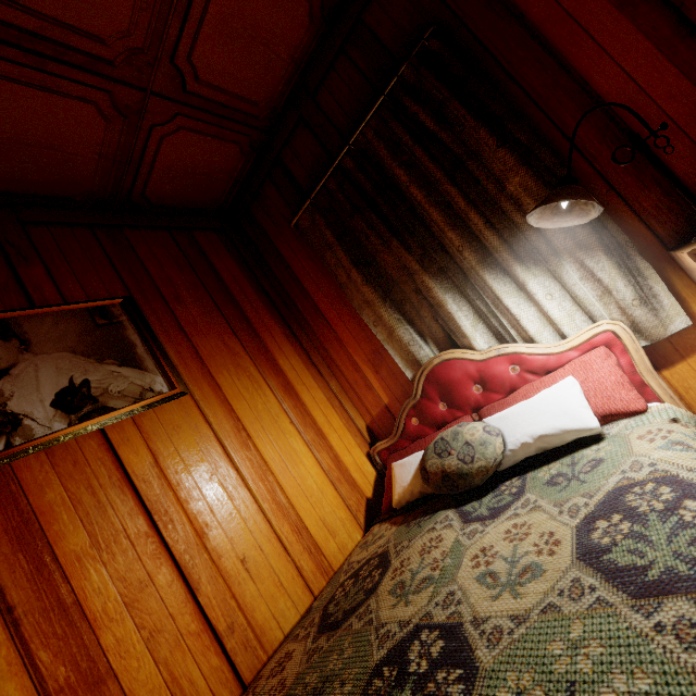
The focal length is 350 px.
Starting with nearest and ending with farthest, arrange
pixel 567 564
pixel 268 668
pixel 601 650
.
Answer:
pixel 601 650 → pixel 567 564 → pixel 268 668

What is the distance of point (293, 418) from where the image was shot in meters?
2.15

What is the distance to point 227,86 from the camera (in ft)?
6.24

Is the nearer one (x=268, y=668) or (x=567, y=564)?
(x=567, y=564)

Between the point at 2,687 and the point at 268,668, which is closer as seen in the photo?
the point at 2,687

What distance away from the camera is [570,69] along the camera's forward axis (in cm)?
146

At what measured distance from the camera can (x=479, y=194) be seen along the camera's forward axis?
1695 millimetres

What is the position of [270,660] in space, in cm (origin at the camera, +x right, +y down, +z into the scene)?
(-30, 120, 134)

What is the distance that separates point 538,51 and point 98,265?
2362 millimetres

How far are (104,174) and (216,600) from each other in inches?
86.5

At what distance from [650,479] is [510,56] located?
178 centimetres

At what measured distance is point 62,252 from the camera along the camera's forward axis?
5.89 ft

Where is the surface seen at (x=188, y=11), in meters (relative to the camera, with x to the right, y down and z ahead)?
(-0.70, -1.47, 1.52)

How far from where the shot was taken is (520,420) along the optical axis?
4.71ft

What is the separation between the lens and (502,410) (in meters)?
1.65

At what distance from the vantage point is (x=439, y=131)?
169 centimetres

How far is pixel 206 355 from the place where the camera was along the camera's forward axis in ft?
6.57

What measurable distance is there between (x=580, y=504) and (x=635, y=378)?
0.76 metres

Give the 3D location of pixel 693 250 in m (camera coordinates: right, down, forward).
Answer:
(1.11, -0.31, 1.11)

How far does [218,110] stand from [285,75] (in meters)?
0.45

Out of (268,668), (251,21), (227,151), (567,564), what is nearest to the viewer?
(567,564)

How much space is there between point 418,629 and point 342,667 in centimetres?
27

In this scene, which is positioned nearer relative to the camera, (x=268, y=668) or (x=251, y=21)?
(x=268, y=668)
